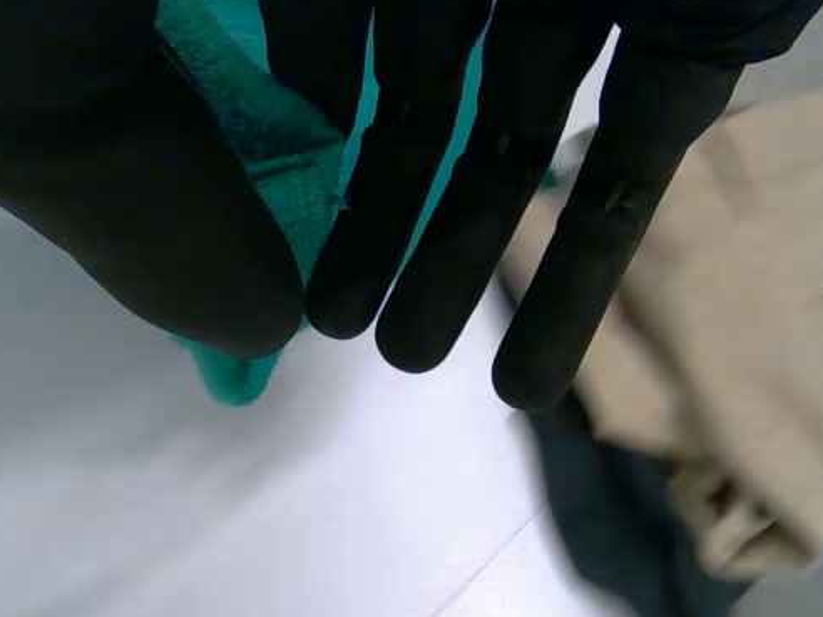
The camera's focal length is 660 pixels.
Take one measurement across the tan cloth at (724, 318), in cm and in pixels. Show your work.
Physical span ≈ 21.9 cm
Edges: (724, 122), (724, 574)
Span in the image = 574 - 122 = 452 px
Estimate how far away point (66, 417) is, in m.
0.197
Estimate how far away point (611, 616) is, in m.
0.374
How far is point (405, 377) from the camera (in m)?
0.295
